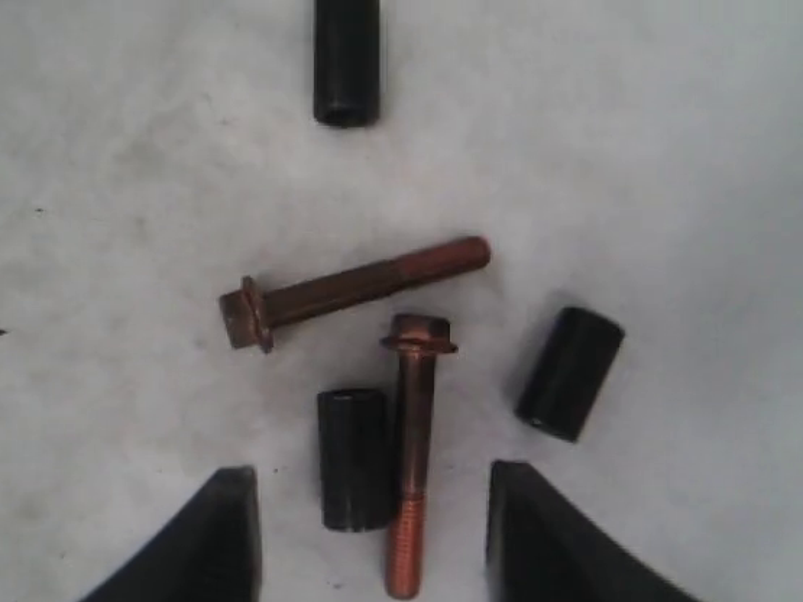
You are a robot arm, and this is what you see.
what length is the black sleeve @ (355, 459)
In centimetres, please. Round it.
I'd say 4 centimetres.
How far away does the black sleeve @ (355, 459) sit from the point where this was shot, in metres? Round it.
Maybe 0.19 metres.
